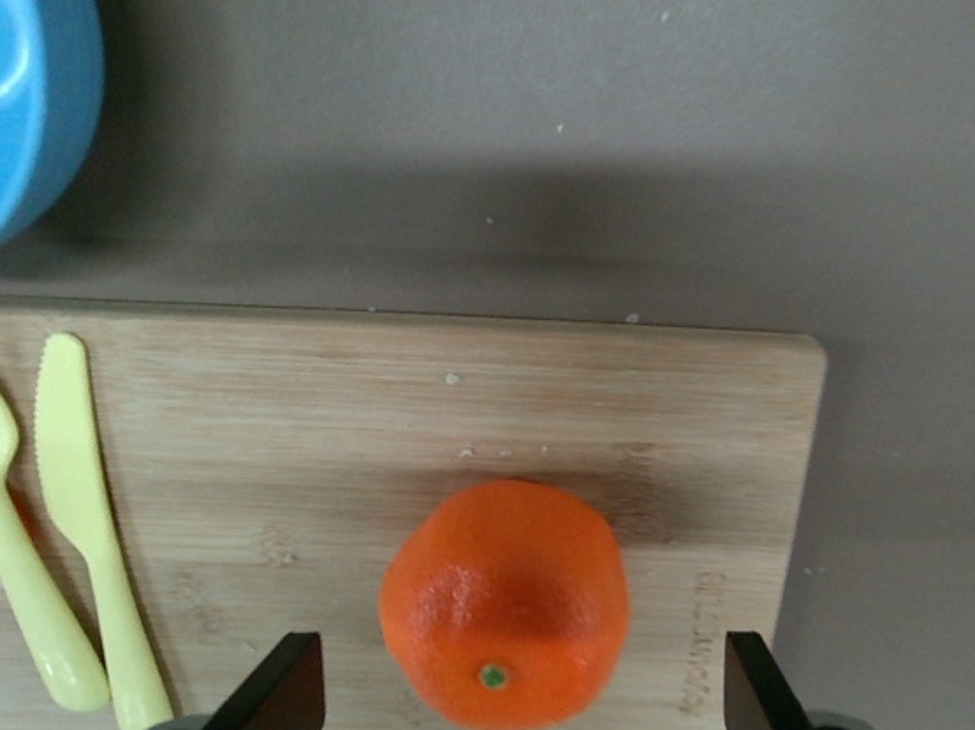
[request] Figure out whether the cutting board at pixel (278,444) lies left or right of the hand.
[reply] left
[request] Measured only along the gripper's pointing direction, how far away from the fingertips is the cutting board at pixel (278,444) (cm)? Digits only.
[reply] 6
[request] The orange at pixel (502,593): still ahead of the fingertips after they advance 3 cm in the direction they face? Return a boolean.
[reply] false
